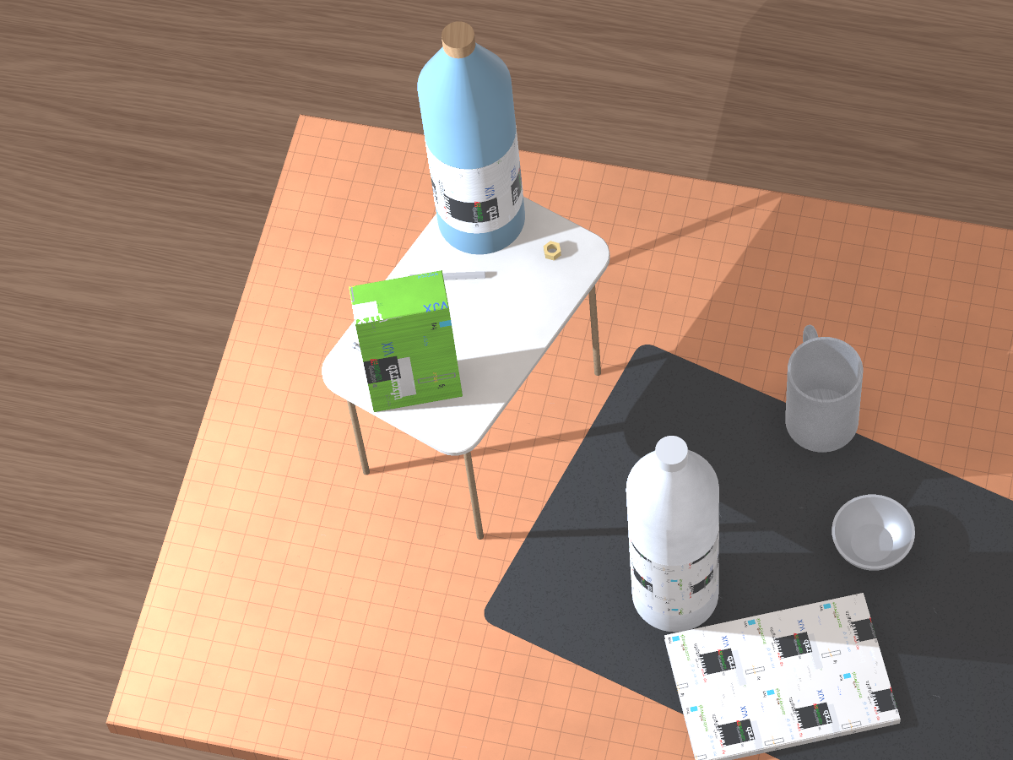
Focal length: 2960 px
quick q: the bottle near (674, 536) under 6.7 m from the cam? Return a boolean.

True

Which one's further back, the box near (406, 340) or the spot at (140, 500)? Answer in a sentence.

Of the box near (406, 340) and the spot at (140, 500), the one sitting further away is the spot at (140, 500).

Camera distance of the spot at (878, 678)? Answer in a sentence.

The spot at (878, 678) sits 2.93 m from the camera.

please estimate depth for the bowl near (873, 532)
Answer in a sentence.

In camera coordinates, the bowl near (873, 532) has a depth of 3.02 m.

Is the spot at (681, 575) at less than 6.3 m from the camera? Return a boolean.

True

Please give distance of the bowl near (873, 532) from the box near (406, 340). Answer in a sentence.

The distance from the bowl near (873, 532) to the box near (406, 340) is 0.57 m.

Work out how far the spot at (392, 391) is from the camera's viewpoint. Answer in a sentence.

The spot at (392, 391) has a depth from the camera of 2.83 m.

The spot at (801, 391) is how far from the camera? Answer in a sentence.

The distance between the lens and the spot at (801, 391) is 2.98 m.

